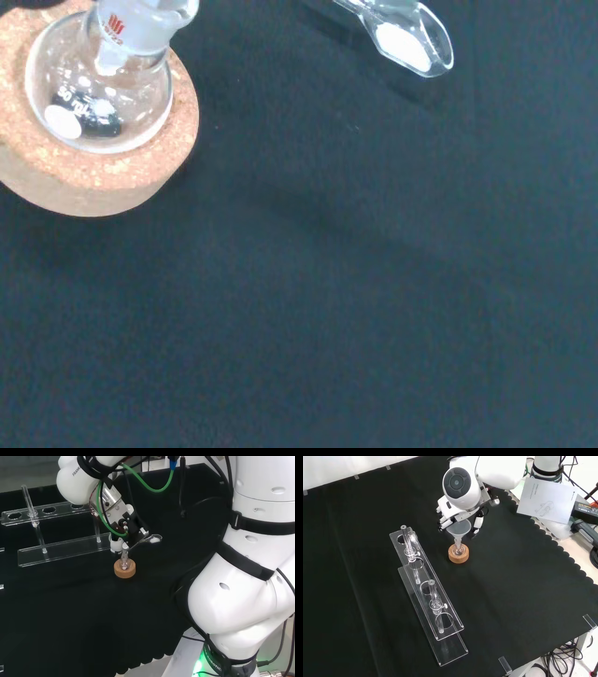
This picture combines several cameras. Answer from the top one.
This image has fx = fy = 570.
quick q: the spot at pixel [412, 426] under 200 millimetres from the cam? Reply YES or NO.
NO
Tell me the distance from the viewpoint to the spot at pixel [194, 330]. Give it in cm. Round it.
around 23 centimetres
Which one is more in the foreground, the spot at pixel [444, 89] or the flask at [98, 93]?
the flask at [98, 93]
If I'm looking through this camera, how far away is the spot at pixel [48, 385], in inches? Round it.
around 8 inches
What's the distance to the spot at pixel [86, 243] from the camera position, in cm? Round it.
around 22 centimetres
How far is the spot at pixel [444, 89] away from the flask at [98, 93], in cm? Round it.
around 25 centimetres
